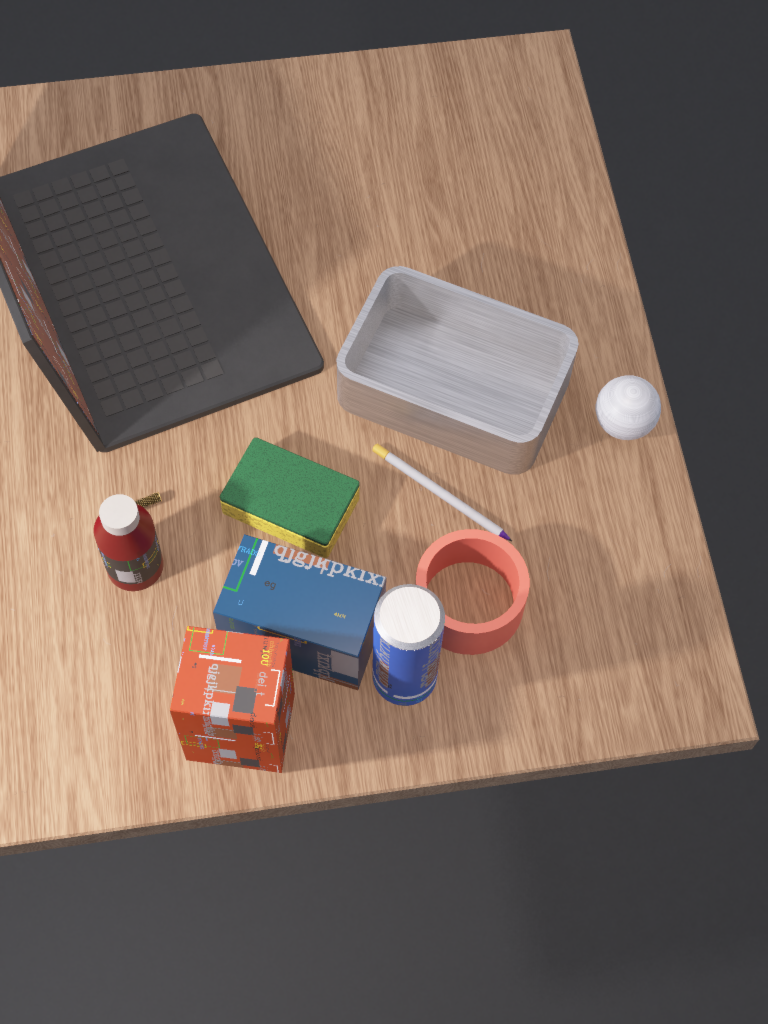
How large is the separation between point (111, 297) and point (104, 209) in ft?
0.332

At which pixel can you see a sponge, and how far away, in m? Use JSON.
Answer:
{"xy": [290, 497], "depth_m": 1.297}

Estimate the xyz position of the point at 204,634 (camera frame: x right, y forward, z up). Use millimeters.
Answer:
(-134, 1143, -91)

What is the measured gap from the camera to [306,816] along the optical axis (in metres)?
2.110

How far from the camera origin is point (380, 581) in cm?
121.4

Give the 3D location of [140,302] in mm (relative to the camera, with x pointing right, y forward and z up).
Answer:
(-223, 1403, 192)

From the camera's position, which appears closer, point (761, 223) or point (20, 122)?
point (20, 122)

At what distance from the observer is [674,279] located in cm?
251.5

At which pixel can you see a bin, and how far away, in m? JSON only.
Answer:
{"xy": [455, 369], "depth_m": 1.389}

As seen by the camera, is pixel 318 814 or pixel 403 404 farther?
pixel 318 814

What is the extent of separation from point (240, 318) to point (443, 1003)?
1.038m

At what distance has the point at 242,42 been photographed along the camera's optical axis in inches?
107.21

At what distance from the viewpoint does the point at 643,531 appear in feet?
4.343

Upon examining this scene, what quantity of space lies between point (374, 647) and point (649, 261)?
59.42 inches

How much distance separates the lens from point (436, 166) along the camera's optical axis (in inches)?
58.83

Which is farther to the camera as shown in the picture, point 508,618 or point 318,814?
point 318,814

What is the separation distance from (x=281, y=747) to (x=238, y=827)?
0.950 metres

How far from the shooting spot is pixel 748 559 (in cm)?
229.3

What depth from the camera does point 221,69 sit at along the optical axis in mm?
1544
